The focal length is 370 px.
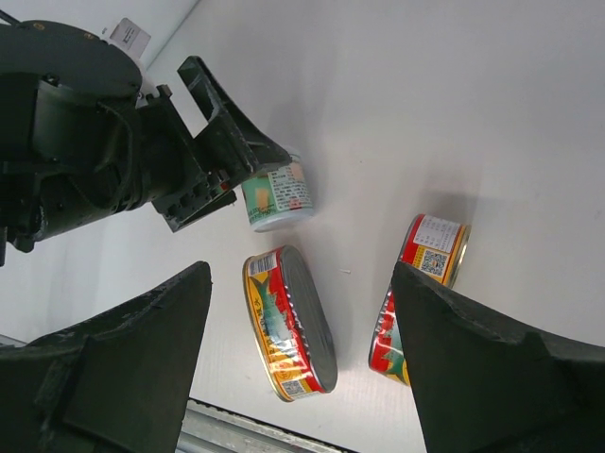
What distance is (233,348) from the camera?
0.425 m

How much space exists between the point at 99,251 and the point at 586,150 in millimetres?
574

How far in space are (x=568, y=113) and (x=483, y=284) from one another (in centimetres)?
16.4

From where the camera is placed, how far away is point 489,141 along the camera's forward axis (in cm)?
33.7

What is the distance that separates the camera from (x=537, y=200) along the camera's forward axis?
31.9cm

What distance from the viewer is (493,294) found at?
327 millimetres

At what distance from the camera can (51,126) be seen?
17.3cm

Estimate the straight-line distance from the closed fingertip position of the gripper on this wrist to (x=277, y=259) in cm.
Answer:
19.7

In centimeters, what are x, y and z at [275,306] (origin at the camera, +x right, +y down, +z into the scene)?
(-2.7, 7.2, 33.2)

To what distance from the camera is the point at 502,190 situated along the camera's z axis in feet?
1.083

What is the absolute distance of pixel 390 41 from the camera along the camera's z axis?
37.6cm

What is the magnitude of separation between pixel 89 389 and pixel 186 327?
5.2cm

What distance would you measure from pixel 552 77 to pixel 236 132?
27.8cm

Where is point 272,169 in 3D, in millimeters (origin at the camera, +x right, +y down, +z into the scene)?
(-28, -49, 317)

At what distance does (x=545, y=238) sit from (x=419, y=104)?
0.552 ft

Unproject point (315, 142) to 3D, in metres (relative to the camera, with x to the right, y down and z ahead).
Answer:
(0.011, -0.092, 0.402)

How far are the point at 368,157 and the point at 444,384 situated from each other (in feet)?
1.014

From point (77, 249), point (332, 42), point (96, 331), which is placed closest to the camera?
point (96, 331)

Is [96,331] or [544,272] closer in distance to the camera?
[96,331]

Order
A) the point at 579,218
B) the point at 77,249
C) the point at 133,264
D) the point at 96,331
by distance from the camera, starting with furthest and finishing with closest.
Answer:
the point at 77,249, the point at 133,264, the point at 579,218, the point at 96,331

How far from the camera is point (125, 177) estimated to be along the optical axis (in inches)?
9.23

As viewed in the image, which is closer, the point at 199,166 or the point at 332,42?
the point at 199,166

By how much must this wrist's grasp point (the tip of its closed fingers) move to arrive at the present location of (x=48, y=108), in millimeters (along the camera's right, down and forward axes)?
(-115, -71, 17)

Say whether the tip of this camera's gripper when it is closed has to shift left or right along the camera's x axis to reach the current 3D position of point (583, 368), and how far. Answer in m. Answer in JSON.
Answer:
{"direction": "right", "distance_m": 0.037}

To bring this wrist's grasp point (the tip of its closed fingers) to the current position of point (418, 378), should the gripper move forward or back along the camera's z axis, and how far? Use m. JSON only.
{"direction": "back", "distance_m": 0.035}

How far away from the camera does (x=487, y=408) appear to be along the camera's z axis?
0.231 feet

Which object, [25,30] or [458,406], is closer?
[458,406]
